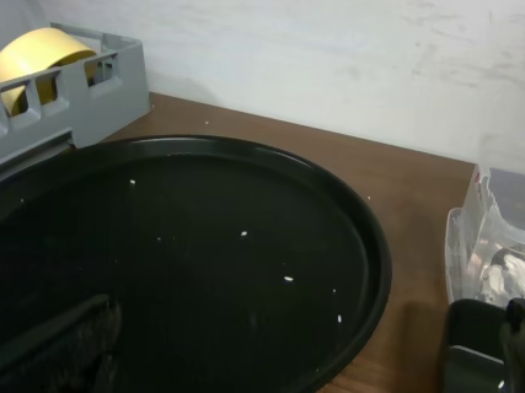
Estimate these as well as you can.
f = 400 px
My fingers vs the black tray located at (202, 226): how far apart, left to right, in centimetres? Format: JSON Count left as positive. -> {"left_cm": 10.4}
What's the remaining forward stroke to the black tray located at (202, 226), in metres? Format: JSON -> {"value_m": 0.254}
